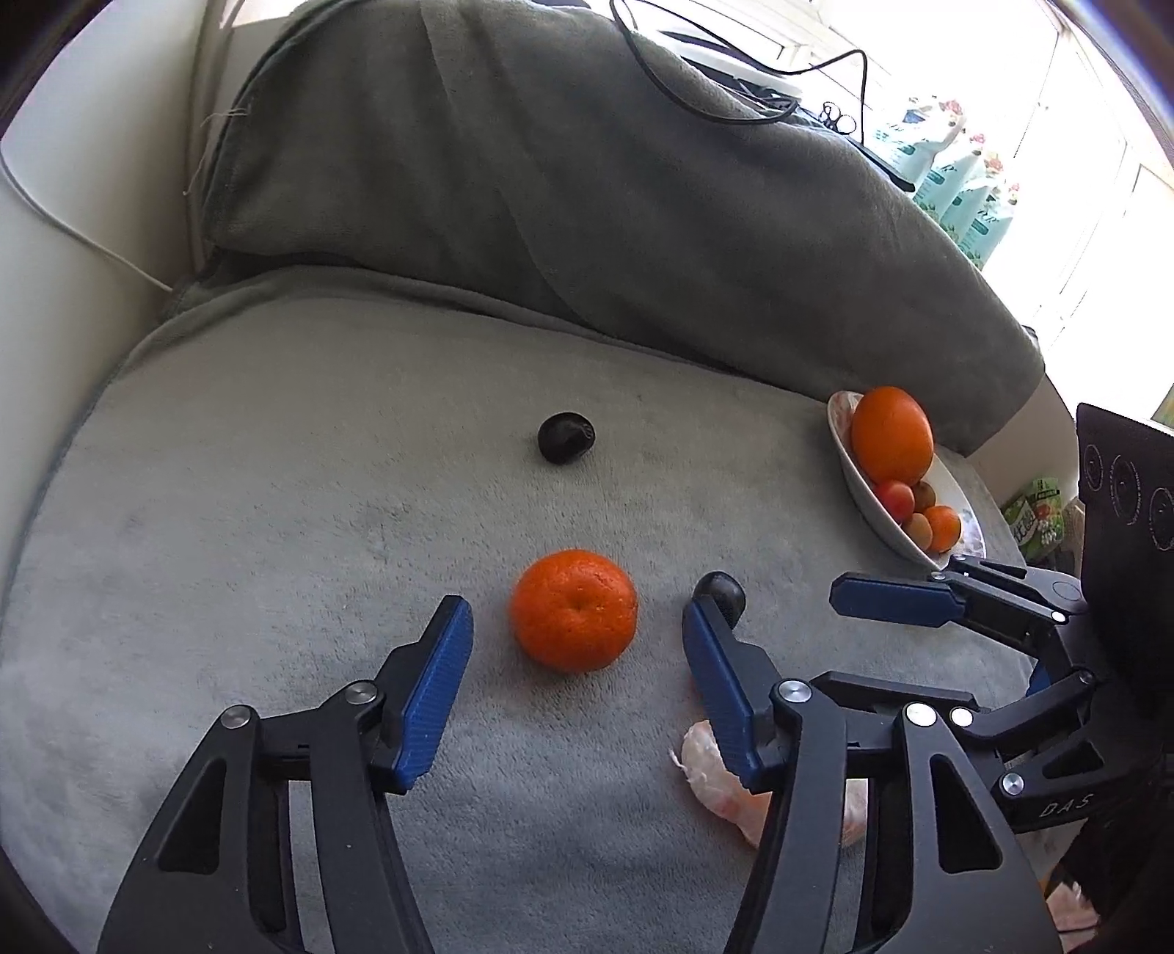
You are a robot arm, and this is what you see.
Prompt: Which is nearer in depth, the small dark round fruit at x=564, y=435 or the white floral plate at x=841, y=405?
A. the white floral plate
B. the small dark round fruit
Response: B

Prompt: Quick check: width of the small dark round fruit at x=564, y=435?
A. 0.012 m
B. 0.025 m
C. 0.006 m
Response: B

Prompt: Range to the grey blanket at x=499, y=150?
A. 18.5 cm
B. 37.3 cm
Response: A

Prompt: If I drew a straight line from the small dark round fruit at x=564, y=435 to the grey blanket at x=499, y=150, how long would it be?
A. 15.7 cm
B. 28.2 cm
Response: A

